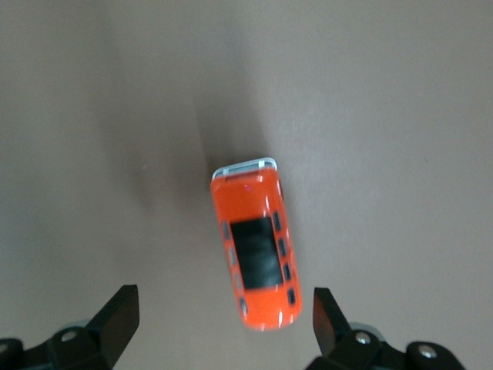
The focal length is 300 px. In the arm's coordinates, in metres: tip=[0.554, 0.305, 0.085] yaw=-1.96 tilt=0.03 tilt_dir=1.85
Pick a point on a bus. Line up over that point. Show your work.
Bus: pixel (256, 250)
Where the gripper would land: (232, 269)
Offset right in the image ≈ 0.017 m
Offset up in the image ≈ 0.014 m
Image right, in the arm's axes = (cos(yaw), sin(yaw)) = (cos(-1.96), sin(-1.96)) = (-0.379, -0.925)
Image up, in the arm's axes = (-sin(yaw), cos(yaw)) = (0.925, -0.379)
Move = offset right · image right + offset up · image up = 0.017 · (-0.379, -0.925) + 0.014 · (0.925, -0.379) = (0.007, -0.021) m
Target = tip + move = (0.554, 0.305) + (0.007, -0.021) = (0.561, 0.284) m
Distance to move = √(0.007² + (-0.021)²) = 0.022 m
Lined up already (within 0.02 m)? 0.022 ≥ 0.02, so no
